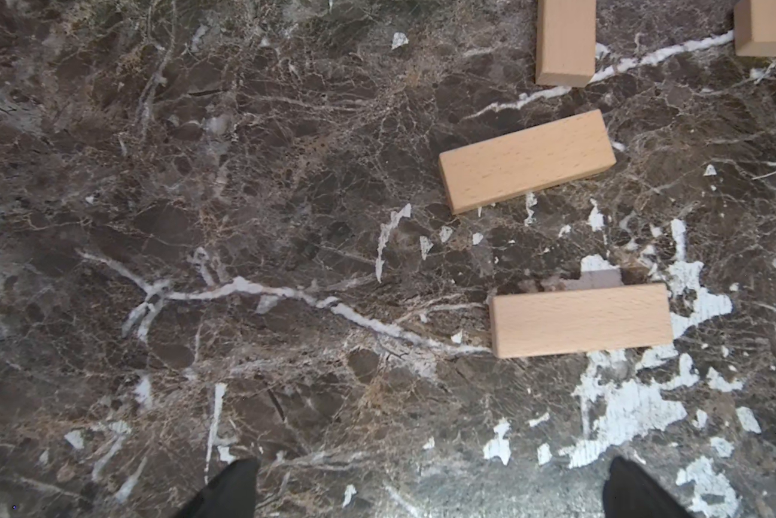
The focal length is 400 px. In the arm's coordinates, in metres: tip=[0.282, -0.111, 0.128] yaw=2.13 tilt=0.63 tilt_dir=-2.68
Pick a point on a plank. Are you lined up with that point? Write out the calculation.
Plank: pixel (541, 157)
Going straight down, the gripper lands at: (416, 395)
Offset right in the image ~ 0.066 m
Offset up in the image ~ 0.115 m
Image right, in the arm's axes = (cos(yaw), sin(yaw)) = (cos(2.13), sin(2.13)) = (-0.531, 0.848)
Image up, in the arm's axes = (-sin(yaw), cos(yaw)) = (-0.848, -0.531)
Move = offset right * image right + offset up * image up = 0.066 * (-0.531, 0.848) + 0.115 * (-0.848, -0.531) = (-0.133, -0.005) m
New position = tip + move = (0.282, -0.111) + (-0.133, -0.005) = (0.149, -0.116) m
Distance to move = sqrt((-0.133)**2 + (-0.005)**2) = 0.133 m
Lined up (within 0.02 m)? 0.133 >= 0.02, so no
